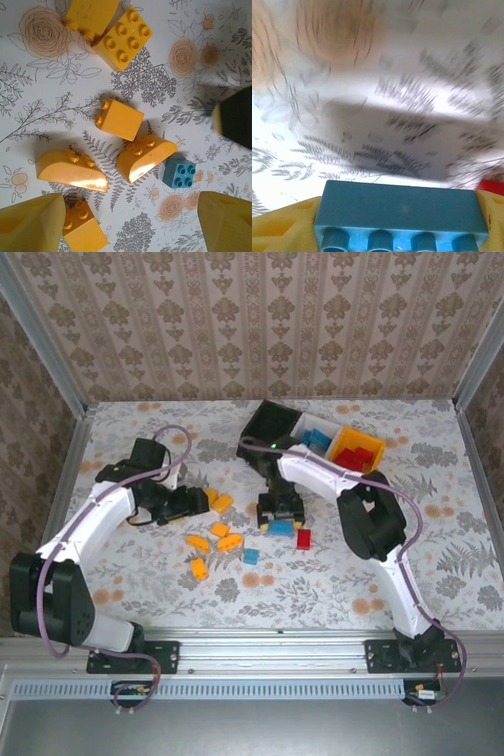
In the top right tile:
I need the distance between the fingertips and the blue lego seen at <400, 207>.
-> 0.6 inches
